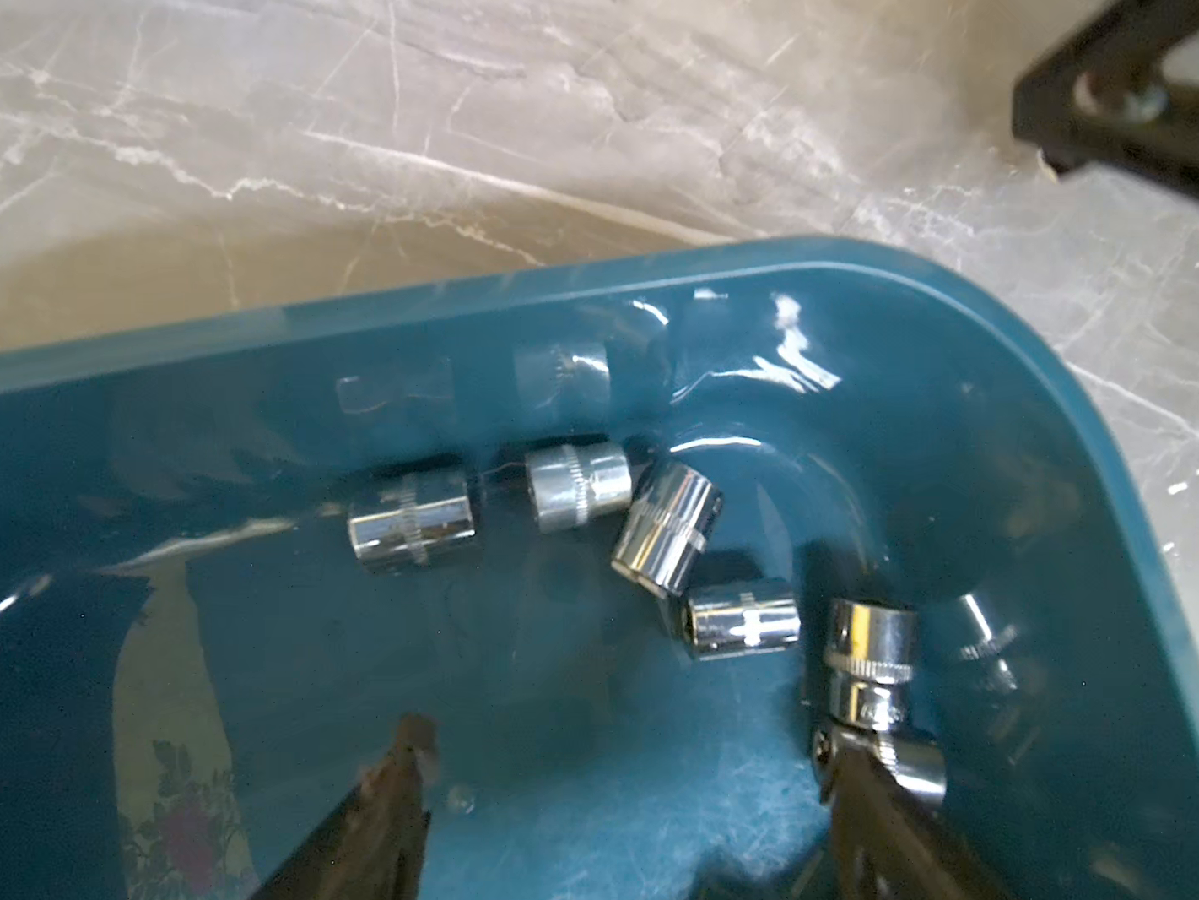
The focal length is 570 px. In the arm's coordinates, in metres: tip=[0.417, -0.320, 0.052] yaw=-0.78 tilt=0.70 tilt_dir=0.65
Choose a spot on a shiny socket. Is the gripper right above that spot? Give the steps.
Shiny socket: at (411, 519)
Going straight down, the gripper lands at: (601, 730)
Error right in the picture ≈ -0.041 m
Error up in the picture ≈ 0.043 m
Picture right, in the arm's axes = (cos(yaw), sin(yaw)) = (cos(-0.78), sin(-0.78)) = (0.711, -0.703)
Picture up, in the arm's axes = (-sin(yaw), cos(yaw)) = (0.703, 0.711)
Move = error right × picture right + error up × picture up = -0.041 × (0.711, -0.703) + 0.043 × (0.703, 0.711) = (0.001, 0.059) m
New position = tip + move = (0.417, -0.320) + (0.001, 0.059) = (0.418, -0.261) m
Length of the move = √(0.001² + 0.059²) = 0.059 m
Lined up (within 0.02 m)? 0.059 ≥ 0.02, so no
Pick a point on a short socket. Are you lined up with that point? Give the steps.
Short socket: at (580, 484)
Going straight down, the gripper lands at: (601, 730)
Error right in the picture ≈ -0.006 m
Error up in the picture ≈ 0.052 m
Picture right, in the arm's axes = (cos(yaw), sin(yaw)) = (cos(-0.78), sin(-0.78)) = (0.711, -0.703)
Picture up, in the arm's axes = (-sin(yaw), cos(yaw)) = (0.703, 0.711)
Move = error right × picture right + error up × picture up = -0.006 × (0.711, -0.703) + 0.052 × (0.703, 0.711) = (0.032, 0.041) m
New position = tip + move = (0.417, -0.320) + (0.032, 0.041) = (0.449, -0.279) m
Length of the move = √(0.032² + 0.041²) = 0.052 m
Lined up (within 0.02 m)? 0.052 ≥ 0.02, so no
